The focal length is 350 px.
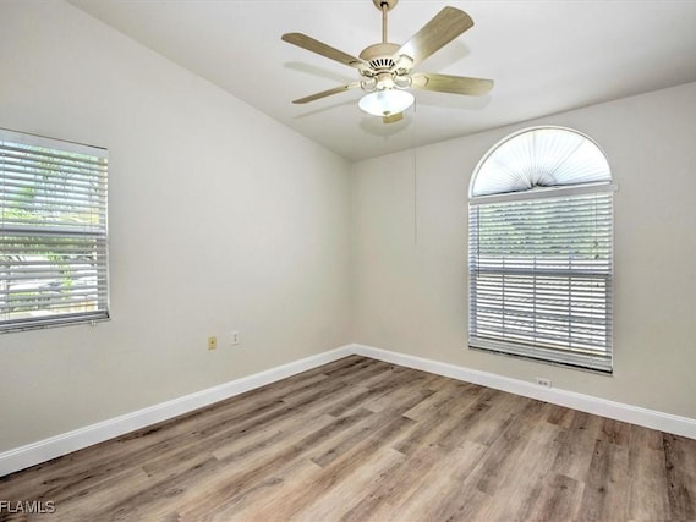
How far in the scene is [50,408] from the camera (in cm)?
240

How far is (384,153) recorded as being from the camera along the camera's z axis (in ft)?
13.6

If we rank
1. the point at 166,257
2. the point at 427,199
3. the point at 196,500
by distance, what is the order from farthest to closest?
the point at 427,199 > the point at 166,257 > the point at 196,500

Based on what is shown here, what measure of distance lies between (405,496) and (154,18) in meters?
3.44

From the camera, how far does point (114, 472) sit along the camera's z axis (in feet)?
7.32

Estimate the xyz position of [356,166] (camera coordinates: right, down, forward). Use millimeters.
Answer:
(119, -1200, 4511)

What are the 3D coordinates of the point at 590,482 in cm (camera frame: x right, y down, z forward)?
(141, 129, 200)

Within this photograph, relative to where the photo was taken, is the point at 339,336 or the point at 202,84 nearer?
the point at 202,84

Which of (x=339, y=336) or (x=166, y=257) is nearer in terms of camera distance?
(x=166, y=257)

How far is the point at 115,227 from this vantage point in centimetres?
268

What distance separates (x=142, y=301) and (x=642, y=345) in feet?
12.6

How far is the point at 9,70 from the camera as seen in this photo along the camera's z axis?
2.24 m

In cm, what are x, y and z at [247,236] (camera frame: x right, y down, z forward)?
(-97, -24, 348)

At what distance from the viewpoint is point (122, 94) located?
269 cm

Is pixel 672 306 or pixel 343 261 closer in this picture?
pixel 672 306

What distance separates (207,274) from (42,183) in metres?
1.26

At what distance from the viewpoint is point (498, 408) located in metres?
2.95

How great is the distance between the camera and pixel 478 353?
349cm

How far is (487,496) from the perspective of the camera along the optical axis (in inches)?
75.6

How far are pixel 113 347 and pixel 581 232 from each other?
12.4 feet

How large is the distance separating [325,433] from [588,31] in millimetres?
3126

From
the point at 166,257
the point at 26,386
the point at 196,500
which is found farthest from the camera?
the point at 166,257

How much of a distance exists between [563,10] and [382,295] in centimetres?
310
